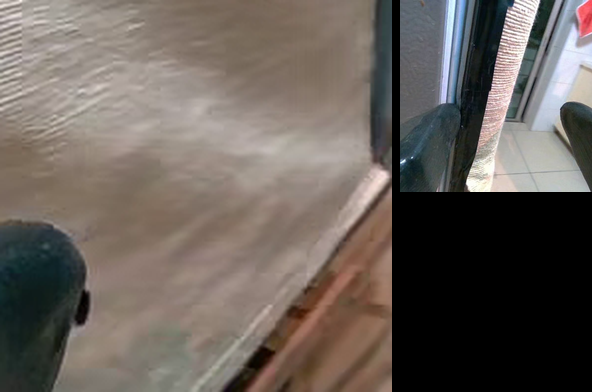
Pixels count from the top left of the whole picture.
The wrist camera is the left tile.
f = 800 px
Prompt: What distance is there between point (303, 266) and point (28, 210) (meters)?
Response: 0.231 m

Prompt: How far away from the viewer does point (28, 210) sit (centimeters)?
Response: 22.8 cm

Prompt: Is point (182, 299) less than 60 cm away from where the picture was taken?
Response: yes

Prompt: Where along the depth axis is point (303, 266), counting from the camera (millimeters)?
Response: 431 mm

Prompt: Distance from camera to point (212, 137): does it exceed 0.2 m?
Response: yes

